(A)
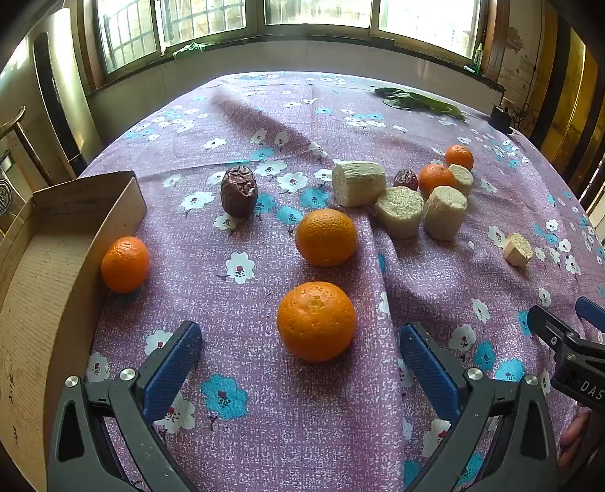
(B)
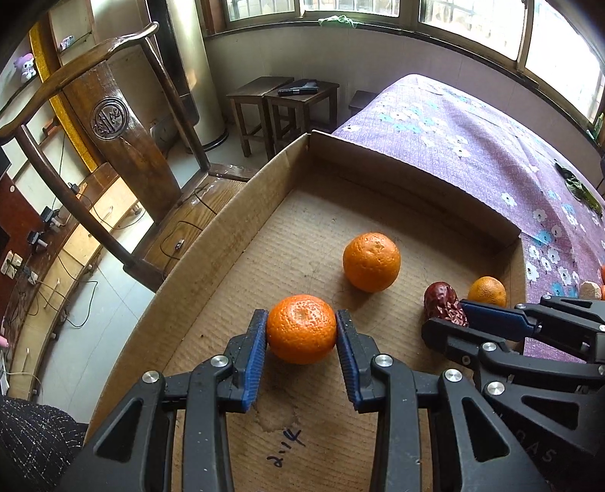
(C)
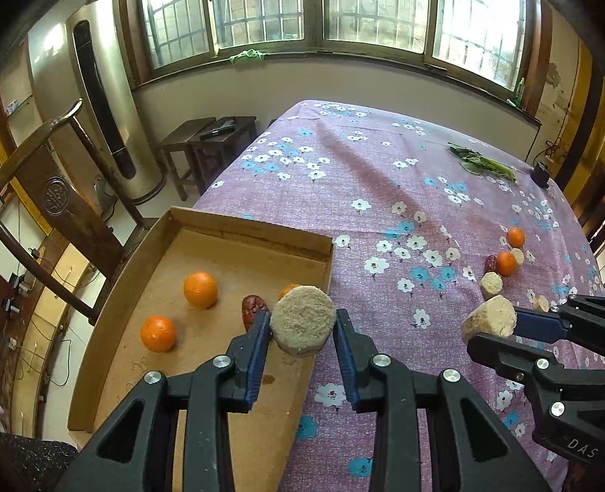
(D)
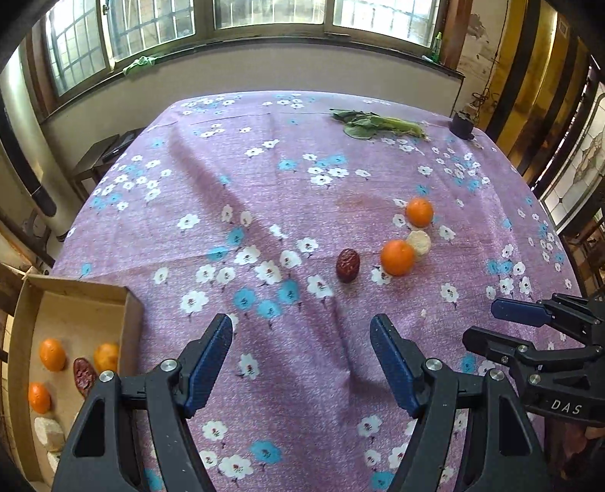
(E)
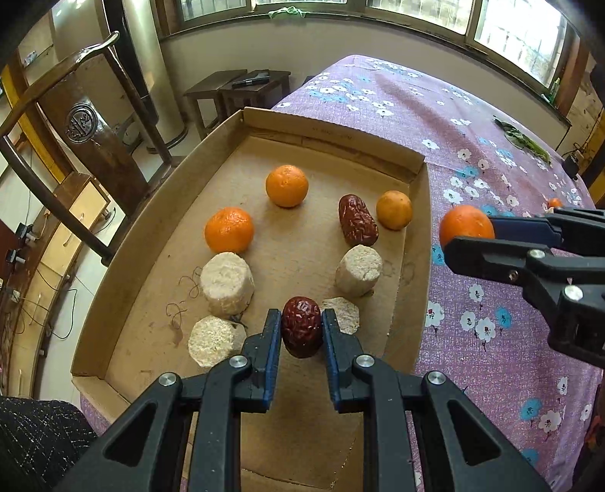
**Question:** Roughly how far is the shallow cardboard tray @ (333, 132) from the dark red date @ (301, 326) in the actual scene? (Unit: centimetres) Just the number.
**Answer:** 19.2

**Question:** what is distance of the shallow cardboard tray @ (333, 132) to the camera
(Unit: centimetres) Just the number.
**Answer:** 21.9

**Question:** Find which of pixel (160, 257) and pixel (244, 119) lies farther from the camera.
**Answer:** pixel (244, 119)

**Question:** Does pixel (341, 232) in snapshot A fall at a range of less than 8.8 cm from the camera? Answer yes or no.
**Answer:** no

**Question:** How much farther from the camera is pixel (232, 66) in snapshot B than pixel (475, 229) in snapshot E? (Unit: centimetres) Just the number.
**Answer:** 116.4

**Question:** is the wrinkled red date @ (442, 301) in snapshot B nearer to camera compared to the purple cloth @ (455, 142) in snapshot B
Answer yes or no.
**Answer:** yes

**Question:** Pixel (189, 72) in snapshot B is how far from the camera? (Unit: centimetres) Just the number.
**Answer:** 108.0

